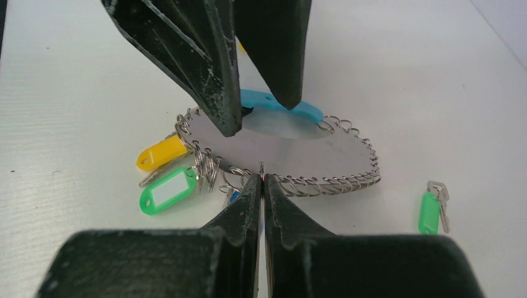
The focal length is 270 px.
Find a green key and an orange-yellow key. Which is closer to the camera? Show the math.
Green key: pixel (430, 205), depth ~ 26.2 cm
Orange-yellow key: pixel (169, 149), depth ~ 20.6 cm
Comparison: 20.6 < 26.2
Closer: orange-yellow key
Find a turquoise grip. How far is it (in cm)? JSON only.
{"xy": [255, 99], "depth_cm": 26.0}
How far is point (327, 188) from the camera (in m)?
0.182
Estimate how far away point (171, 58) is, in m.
0.130
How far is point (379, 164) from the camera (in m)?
0.274
